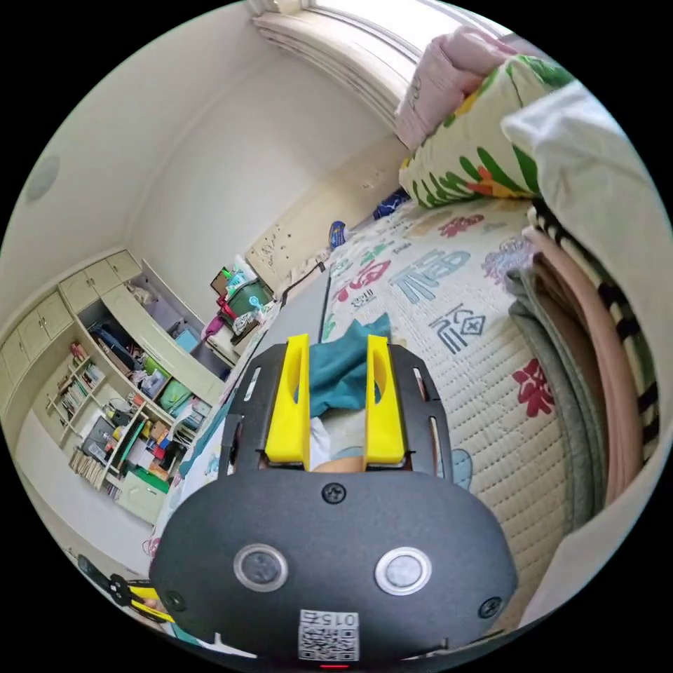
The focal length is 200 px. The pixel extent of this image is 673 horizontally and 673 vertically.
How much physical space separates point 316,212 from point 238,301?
77.18 inches

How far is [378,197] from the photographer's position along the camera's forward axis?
8.592ft

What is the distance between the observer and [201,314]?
3788mm

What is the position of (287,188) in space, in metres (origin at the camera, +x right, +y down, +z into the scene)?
(-0.794, -2.590, 2.650)

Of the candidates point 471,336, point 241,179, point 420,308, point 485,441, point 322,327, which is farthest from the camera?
point 241,179

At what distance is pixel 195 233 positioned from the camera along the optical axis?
2928 millimetres

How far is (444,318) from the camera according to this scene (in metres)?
0.397

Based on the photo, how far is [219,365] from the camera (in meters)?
4.160

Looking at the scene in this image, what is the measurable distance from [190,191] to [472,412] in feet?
15.657

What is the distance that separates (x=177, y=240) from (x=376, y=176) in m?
3.947

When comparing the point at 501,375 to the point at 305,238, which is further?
the point at 305,238

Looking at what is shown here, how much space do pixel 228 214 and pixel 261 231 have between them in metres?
0.763

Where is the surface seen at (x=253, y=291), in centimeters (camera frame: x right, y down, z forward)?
(-140.3, -89.6, 315.0)

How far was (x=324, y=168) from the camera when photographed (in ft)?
8.100

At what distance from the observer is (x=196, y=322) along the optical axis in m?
3.867

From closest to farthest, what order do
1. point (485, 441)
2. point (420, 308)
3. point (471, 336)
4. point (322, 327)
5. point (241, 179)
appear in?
point (485, 441) → point (471, 336) → point (420, 308) → point (322, 327) → point (241, 179)

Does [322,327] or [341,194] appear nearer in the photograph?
[322,327]

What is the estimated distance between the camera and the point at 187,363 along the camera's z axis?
342.8 centimetres

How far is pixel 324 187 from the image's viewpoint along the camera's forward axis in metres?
2.623

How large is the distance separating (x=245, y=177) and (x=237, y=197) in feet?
1.255

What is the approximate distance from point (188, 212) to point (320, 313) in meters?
4.003

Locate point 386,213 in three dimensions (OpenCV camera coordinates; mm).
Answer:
(662, -1685, 2179)

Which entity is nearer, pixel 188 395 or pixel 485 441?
pixel 485 441
